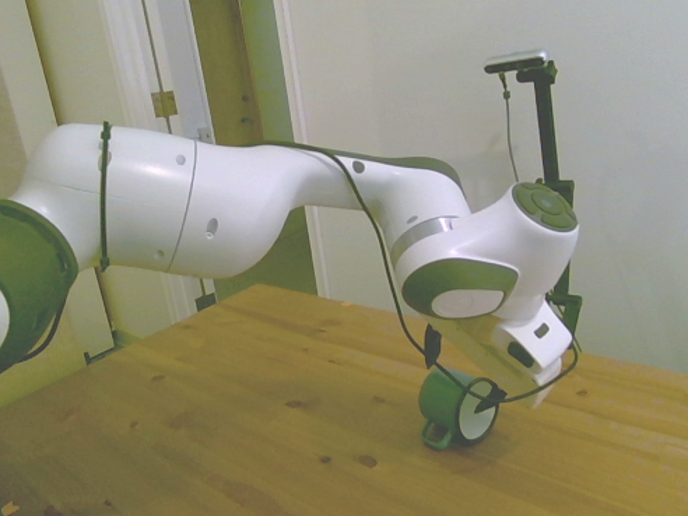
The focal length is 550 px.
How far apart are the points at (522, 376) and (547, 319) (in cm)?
7.4
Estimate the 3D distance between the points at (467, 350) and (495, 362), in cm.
4.0
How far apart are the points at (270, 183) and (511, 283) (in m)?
0.24
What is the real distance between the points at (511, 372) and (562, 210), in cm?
21.9
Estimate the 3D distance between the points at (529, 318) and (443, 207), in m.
0.16
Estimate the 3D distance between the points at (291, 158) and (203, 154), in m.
0.10
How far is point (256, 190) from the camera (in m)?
0.41
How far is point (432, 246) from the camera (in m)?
0.50
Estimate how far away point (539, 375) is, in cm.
58.5
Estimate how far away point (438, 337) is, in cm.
71.8
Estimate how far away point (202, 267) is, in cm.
41.3
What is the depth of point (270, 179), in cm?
42.9
